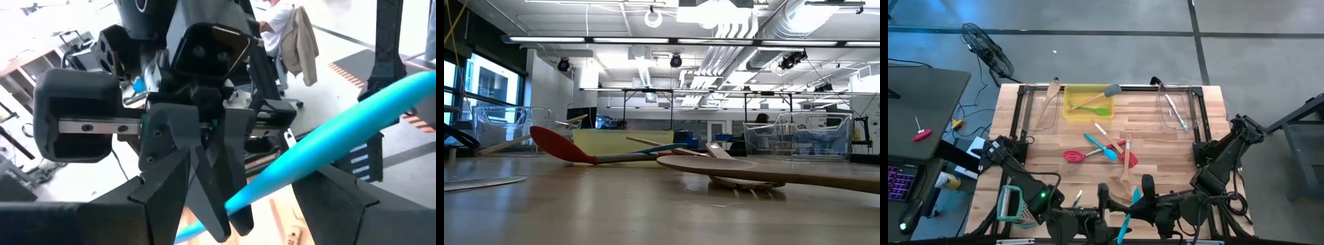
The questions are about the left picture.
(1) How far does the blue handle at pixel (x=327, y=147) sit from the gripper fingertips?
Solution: 0.048 meters
